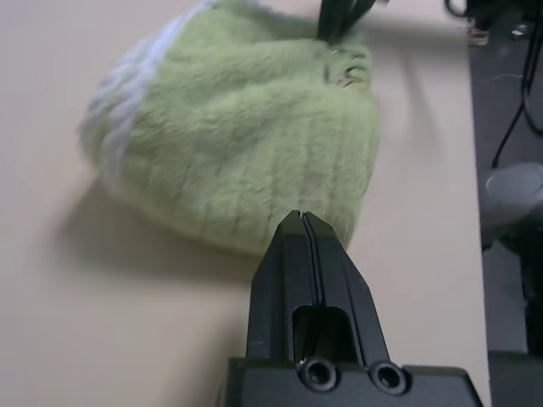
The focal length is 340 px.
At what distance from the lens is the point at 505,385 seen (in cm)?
27.8

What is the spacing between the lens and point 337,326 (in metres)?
0.083

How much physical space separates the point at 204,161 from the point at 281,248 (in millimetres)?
54

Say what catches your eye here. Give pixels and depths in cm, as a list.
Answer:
- towel [246, 144]: 14.1 cm

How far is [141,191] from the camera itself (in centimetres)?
13.6

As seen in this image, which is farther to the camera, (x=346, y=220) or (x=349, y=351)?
(x=346, y=220)

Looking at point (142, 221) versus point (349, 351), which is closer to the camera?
point (349, 351)

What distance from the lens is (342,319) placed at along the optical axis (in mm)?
82

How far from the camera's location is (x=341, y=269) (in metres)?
0.094

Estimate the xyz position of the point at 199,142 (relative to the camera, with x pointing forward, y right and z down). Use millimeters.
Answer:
(133, -28, -25)

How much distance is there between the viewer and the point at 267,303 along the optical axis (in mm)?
85

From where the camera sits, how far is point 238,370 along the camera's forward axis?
6.1 centimetres

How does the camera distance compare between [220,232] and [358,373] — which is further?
[220,232]

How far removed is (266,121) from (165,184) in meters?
0.050

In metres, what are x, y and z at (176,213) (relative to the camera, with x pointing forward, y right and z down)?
(0.139, -0.039, 0.003)

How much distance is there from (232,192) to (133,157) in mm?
40

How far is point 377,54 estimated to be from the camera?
0.274 meters

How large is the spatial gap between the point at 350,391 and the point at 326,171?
96 millimetres
